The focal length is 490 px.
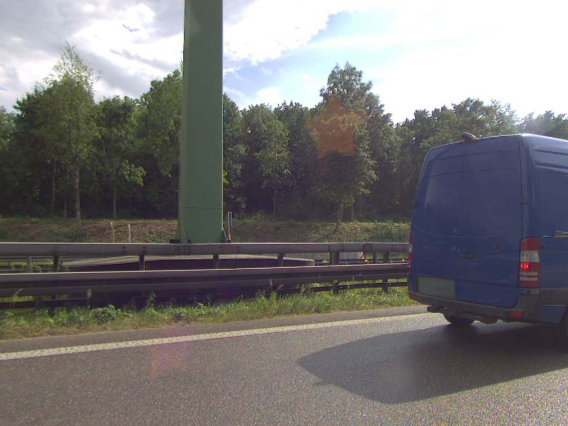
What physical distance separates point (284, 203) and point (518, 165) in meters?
54.8

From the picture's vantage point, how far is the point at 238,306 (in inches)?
313

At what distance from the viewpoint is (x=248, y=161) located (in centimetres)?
6801

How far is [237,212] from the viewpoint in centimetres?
6087

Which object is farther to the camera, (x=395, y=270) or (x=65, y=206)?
(x=65, y=206)

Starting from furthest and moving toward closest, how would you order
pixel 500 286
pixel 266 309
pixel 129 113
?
pixel 129 113
pixel 266 309
pixel 500 286

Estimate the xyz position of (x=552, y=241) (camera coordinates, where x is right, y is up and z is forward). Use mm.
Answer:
(3216, -332, 5953)

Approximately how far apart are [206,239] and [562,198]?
5.86m

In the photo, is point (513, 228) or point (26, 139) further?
point (26, 139)

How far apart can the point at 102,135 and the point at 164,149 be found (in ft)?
45.7

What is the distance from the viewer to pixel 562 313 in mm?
6072

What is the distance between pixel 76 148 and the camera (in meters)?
44.5

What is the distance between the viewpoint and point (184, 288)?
8.43m

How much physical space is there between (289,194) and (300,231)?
19.8 metres

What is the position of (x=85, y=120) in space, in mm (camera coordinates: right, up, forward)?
(-20724, 9243, 51180)

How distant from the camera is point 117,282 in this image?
24.2 feet

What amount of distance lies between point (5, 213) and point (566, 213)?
211 ft

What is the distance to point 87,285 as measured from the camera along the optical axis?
23.4 ft

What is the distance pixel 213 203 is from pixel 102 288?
285cm

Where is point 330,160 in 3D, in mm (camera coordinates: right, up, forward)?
(4459, 4867, 47312)

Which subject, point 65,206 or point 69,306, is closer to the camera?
point 69,306

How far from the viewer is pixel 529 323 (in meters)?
5.90

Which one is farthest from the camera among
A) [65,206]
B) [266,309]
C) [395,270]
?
[65,206]
